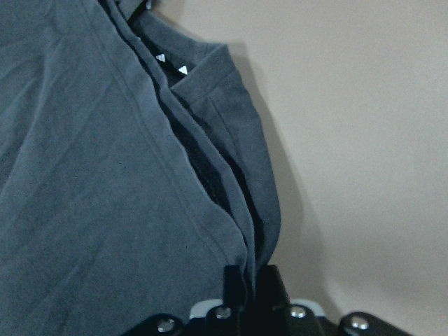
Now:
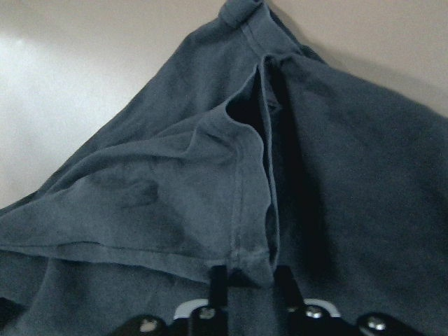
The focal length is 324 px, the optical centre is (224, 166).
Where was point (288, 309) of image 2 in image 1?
on the gripper
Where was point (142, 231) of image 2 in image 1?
out of view
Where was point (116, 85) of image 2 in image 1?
out of view
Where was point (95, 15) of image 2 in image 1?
out of view
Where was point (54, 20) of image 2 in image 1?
out of view
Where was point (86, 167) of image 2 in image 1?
out of view
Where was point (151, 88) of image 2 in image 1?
out of view
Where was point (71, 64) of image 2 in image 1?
out of view
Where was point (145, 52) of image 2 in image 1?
out of view
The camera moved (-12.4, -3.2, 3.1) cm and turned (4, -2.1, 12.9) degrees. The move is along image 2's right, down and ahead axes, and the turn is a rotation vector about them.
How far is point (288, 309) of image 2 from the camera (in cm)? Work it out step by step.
Same point in image 1: it moves with the camera, so can't triangulate
Depth by eye ≈ 11.8 cm
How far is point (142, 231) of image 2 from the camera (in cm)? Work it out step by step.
Same point in image 1: out of view, so can't triangulate
Depth by eye ≈ 21.2 cm
